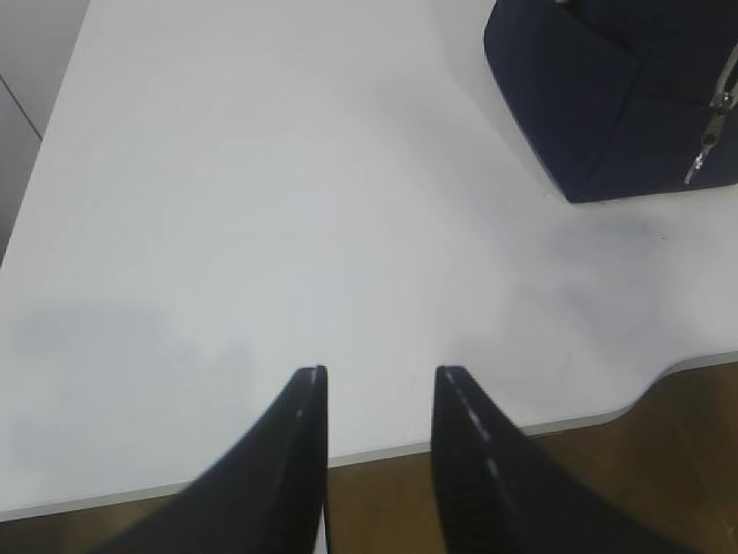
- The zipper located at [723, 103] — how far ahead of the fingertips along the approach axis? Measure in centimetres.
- roughly 27.3 cm
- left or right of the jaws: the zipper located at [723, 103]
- right
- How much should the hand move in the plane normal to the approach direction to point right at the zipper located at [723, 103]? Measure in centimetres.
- right 21.8 cm / up 3.7 cm
